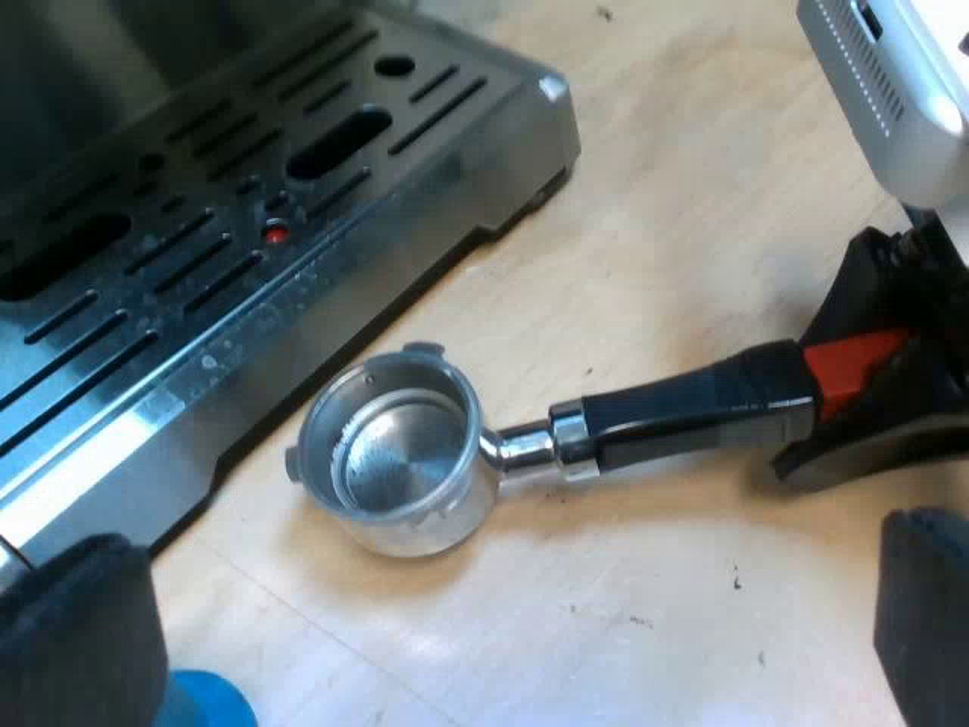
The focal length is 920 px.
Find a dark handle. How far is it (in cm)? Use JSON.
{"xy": [751, 400], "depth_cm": 28.4}
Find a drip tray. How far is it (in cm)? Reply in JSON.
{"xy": [214, 256], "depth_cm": 34.1}
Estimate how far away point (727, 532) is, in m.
0.335
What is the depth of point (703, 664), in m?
0.304
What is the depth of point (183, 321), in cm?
32.0
